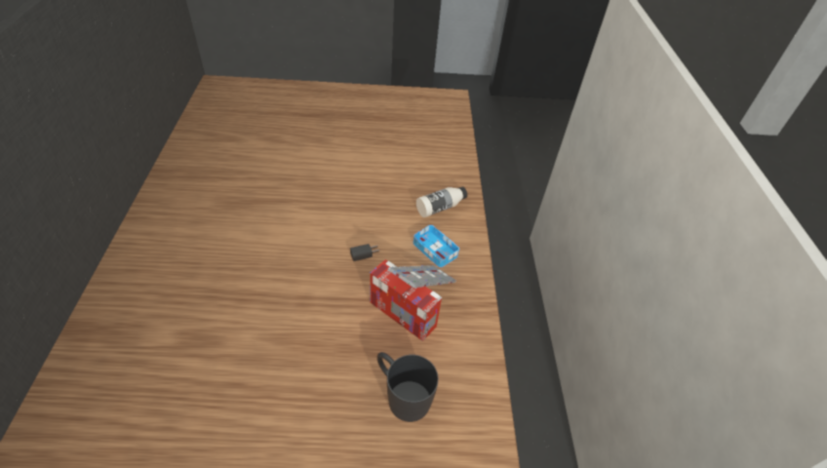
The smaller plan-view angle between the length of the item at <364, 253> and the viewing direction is 66 degrees.
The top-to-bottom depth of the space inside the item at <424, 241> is 2.2 centimeters.
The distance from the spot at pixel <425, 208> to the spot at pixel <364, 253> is 18.7 centimeters.
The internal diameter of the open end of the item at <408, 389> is 8.1 centimeters.
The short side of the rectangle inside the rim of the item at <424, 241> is 5.5 centimeters.
